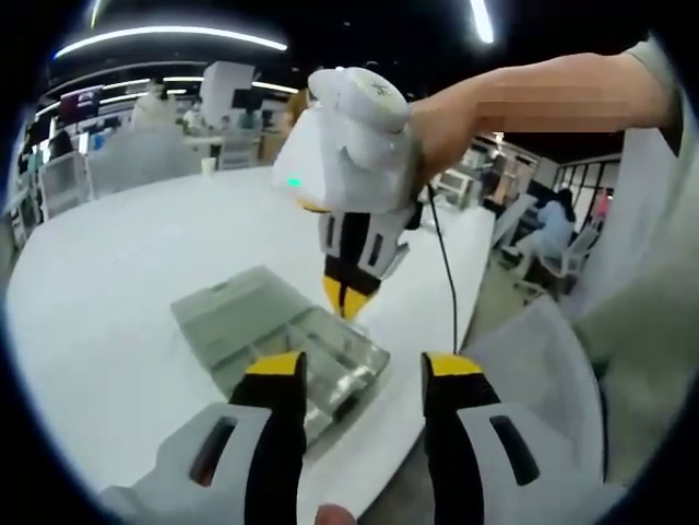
What distance is there between the spot at pixel <430, 162> and the spot at pixel <375, 146>?
A) 200 millimeters
B) 77 millimeters
C) 124 millimeters
B) 77 millimeters
Determine the additional camera distance of the spot at pixel <282, 292> over the spot at pixel <375, 146>.
A) 224 millimeters
B) 117 millimeters
A) 224 millimeters
Quick one: depth of the spot at pixel <430, 162>?
A) 147 millimeters
B) 74 millimeters
A) 147 millimeters
depth from camera for the spot at pixel <252, 310>
A) 178 millimeters
B) 277 millimeters
B) 277 millimeters
